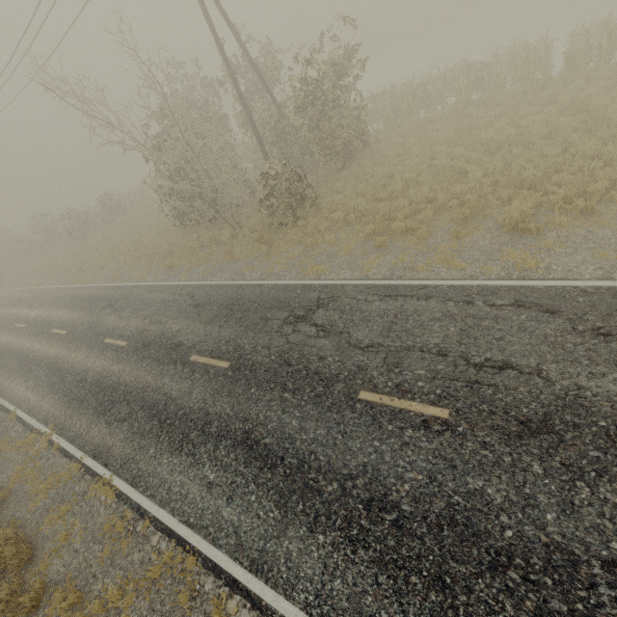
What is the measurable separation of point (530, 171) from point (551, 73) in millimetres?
11234

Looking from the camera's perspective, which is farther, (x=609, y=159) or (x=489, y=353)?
(x=609, y=159)

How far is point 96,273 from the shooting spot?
21.2 meters

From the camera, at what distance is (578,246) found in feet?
24.2

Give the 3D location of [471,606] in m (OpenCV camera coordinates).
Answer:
(2.09, 3.82, 3.95)

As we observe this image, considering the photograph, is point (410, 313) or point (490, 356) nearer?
point (490, 356)

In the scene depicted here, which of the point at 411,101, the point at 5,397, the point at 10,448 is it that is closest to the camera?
the point at 10,448

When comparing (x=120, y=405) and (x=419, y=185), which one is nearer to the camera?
(x=120, y=405)

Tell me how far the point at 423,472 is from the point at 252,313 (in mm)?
6892

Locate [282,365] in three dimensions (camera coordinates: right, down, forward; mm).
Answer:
(-666, 1496, 8047)

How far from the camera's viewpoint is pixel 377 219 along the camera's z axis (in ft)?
35.4

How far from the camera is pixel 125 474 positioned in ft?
25.4

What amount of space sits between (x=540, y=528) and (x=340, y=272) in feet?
25.4

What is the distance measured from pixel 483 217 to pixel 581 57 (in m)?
10.9

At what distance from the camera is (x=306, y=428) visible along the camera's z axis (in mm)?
6555

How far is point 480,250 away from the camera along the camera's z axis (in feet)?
28.1

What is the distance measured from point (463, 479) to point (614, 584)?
1.78 m

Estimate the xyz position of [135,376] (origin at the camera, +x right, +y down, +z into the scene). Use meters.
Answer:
(-5.82, 2.28, 10.37)

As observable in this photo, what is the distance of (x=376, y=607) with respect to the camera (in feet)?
14.1

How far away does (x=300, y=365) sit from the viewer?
25.7 ft

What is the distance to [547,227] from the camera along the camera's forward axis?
8.20 metres

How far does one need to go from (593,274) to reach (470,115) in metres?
12.8

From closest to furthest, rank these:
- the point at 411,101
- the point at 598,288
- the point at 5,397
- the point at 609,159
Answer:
the point at 598,288 → the point at 609,159 → the point at 5,397 → the point at 411,101
